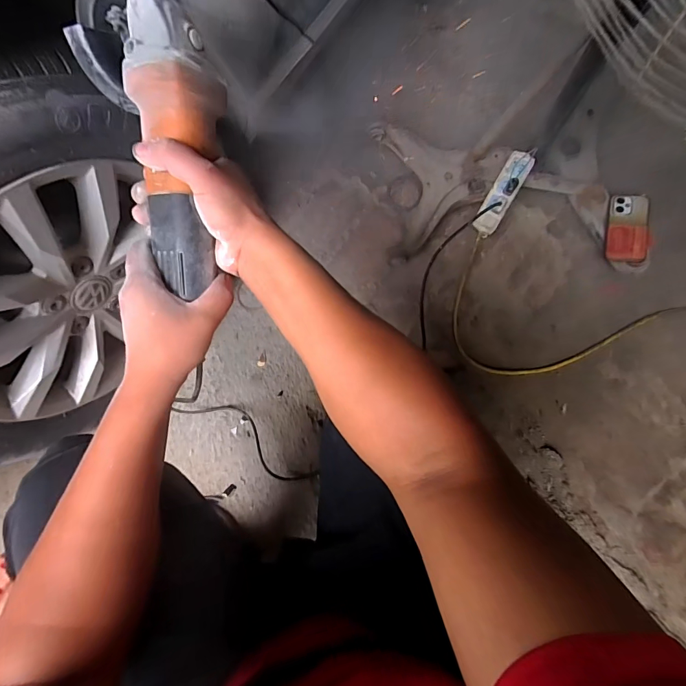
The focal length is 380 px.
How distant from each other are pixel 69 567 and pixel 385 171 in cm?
93.7

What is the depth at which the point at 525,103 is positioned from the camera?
71.1cm

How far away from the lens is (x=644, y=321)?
806mm

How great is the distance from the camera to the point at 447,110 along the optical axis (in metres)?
0.965

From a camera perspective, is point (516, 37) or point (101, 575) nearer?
point (101, 575)

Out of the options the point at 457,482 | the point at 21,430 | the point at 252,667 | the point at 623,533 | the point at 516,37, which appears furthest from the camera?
the point at 516,37

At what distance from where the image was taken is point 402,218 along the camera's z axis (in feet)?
3.030

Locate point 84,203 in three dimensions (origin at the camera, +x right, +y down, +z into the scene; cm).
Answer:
(-33.5, -18.1, 49.2)

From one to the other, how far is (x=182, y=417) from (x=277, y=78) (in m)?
0.701

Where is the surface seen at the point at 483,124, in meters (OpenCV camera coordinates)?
(0.347, -0.538, 0.935)

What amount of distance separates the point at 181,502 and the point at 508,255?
32.64 inches

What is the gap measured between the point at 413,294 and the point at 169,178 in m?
0.637

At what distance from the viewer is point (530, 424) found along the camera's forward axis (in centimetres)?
86.1

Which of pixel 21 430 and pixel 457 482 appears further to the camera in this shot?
pixel 21 430

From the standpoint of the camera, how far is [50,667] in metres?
0.273

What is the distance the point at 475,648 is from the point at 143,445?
284 millimetres

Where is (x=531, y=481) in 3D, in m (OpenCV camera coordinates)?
(0.419, 0.307, 0.844)

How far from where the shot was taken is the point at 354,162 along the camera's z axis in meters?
0.899

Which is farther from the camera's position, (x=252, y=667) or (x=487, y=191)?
(x=487, y=191)

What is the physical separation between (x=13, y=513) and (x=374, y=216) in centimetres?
83.3

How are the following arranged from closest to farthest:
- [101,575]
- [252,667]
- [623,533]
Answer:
[101,575] → [252,667] → [623,533]

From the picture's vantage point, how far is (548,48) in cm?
86.5

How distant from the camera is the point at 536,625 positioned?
192 millimetres
